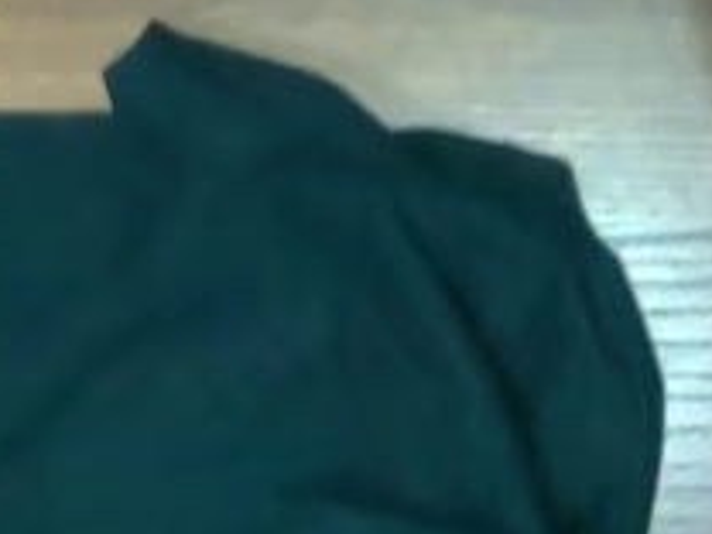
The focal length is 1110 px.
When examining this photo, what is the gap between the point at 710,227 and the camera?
1.339 feet

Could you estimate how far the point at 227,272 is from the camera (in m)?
0.42

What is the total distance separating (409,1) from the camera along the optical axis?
441 mm

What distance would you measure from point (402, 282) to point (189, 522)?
0.12m

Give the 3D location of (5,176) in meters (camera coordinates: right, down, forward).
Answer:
(-0.146, -0.037, 0.448)

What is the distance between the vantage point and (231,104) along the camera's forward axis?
0.43 m

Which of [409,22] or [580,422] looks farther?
[409,22]

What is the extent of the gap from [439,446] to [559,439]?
40mm

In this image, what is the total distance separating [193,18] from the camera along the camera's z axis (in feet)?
1.48

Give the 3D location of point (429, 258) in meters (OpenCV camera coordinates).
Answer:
(0.025, -0.004, 0.413)

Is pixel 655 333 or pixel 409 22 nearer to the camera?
pixel 655 333

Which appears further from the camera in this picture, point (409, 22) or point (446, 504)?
point (409, 22)

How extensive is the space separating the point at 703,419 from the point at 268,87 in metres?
0.20

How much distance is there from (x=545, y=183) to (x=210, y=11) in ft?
0.50

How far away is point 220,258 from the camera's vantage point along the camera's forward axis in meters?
0.43

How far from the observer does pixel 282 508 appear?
15.89 inches

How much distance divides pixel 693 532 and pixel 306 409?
0.13 m

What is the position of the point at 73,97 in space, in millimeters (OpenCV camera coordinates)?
(-119, -71, 452)

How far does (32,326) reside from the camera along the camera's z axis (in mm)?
432

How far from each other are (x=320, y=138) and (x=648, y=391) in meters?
0.15

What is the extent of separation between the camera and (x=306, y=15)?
1.462 feet
